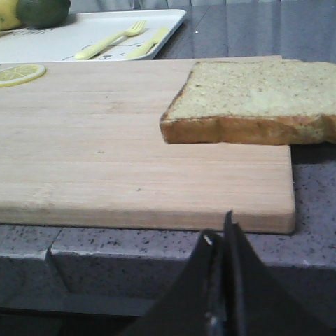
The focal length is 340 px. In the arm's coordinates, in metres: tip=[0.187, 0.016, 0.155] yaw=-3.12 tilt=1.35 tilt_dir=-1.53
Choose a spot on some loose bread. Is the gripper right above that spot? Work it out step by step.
Loose bread: at (270, 101)
Spot straight below the gripper: (235, 332)
Offset right in the image ≈ 0.034 m
Offset up in the image ≈ 0.143 m
Image right, in the arm's axes = (cos(yaw), sin(yaw)) = (cos(-3.12), sin(-3.12)) = (-1.000, -0.022)
Image up, in the arm's axes = (-sin(yaw), cos(yaw)) = (0.022, -1.000)
Move = offset right · image right + offset up · image up = 0.034 · (-1.000, -0.022) + 0.143 · (0.022, -1.000) = (-0.031, -0.144) m
Target = tip + move = (0.187, 0.016) + (-0.031, -0.144) = (0.156, -0.128) m
Length of the move = √((-0.031)² + (-0.144)²) = 0.147 m
Lined up (within 0.02 m)? 0.147 ≥ 0.02, so no
